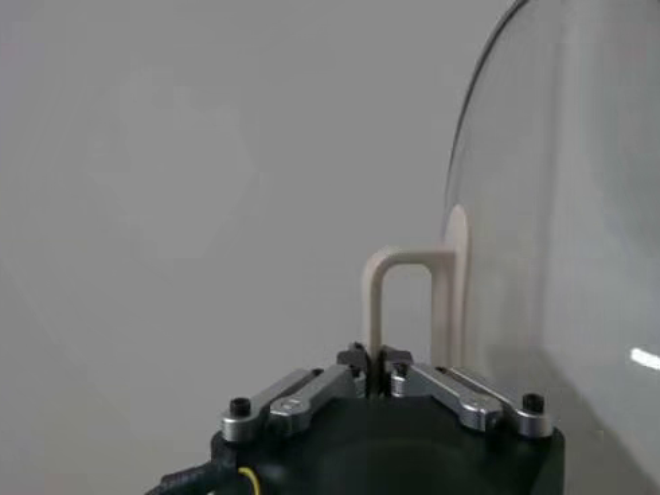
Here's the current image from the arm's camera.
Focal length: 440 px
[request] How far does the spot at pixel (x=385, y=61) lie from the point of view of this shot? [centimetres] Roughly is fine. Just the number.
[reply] 54
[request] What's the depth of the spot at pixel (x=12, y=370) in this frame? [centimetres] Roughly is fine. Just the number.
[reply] 64
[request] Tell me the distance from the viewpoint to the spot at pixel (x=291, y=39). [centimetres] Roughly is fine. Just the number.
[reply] 55
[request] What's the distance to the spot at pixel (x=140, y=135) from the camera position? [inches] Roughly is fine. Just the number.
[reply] 23
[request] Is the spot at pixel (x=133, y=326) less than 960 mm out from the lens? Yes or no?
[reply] Yes.
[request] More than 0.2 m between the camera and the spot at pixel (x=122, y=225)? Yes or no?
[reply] Yes.
